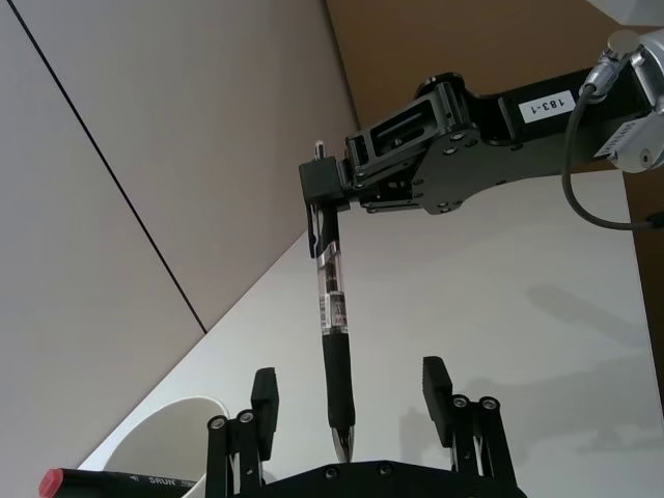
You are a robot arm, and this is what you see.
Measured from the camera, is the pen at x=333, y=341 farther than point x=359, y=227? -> no
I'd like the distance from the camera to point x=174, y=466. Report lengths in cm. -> 30.2
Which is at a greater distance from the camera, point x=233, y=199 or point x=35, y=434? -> point x=233, y=199
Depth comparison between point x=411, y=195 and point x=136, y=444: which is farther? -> point x=136, y=444
